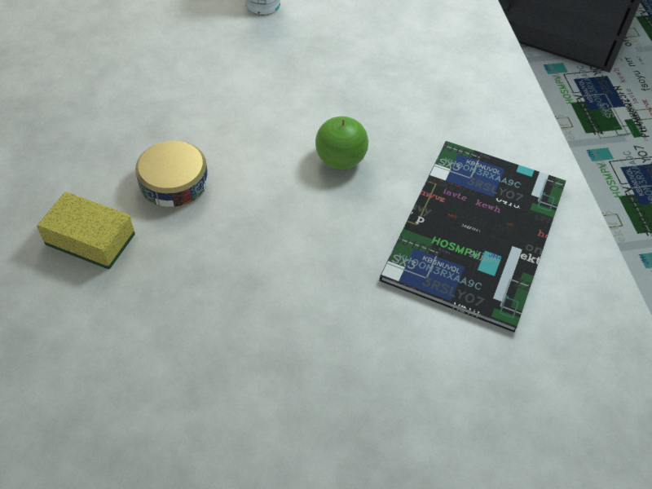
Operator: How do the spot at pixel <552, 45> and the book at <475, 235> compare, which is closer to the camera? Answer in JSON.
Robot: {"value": "book at <475, 235>"}
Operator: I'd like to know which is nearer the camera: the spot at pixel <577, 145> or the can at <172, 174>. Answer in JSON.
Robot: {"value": "can at <172, 174>"}
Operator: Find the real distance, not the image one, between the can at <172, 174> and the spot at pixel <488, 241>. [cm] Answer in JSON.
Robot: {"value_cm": 38.3}
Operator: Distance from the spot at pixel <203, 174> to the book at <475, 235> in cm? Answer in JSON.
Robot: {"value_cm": 33.3}
